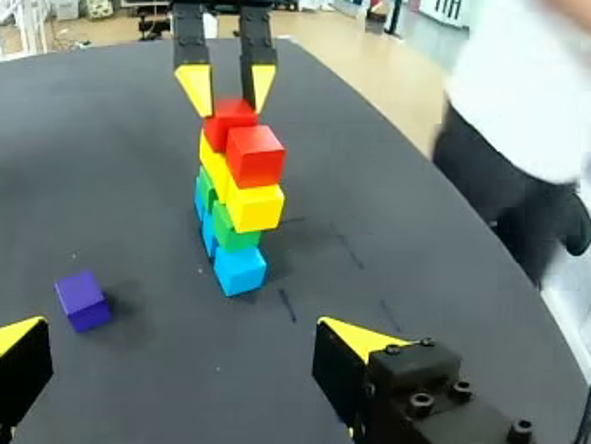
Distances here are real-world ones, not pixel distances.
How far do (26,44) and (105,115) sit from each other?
93.29 inches

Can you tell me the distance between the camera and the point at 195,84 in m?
0.227

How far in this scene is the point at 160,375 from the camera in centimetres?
22.5

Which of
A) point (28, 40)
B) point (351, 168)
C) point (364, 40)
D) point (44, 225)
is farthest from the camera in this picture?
point (364, 40)

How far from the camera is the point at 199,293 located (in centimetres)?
27.9

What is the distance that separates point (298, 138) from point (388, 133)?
0.155 meters

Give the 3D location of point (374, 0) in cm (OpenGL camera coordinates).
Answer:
(113.2, 260.3, -385.4)

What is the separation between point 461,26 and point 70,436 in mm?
4254

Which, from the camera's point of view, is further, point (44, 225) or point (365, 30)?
point (365, 30)

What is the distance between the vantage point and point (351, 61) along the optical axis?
2.940 metres

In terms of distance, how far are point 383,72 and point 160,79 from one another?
110.19 inches

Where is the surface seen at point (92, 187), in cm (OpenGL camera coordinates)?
(-20.3, 3.4, -33.0)

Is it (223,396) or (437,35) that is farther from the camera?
(437,35)

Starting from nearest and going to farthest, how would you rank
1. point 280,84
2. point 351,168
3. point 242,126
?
point 242,126
point 351,168
point 280,84

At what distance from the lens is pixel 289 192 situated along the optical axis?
38.9 cm

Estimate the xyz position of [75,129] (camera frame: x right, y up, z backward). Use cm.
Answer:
(-27.0, 11.5, -38.8)

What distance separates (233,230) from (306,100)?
1.174ft

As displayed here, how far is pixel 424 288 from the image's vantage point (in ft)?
1.106

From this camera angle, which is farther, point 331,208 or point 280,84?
point 280,84

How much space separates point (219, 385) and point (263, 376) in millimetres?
31

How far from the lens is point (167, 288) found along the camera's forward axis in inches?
10.84

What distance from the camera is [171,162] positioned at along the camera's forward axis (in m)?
0.382

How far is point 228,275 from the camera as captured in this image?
27.1 centimetres
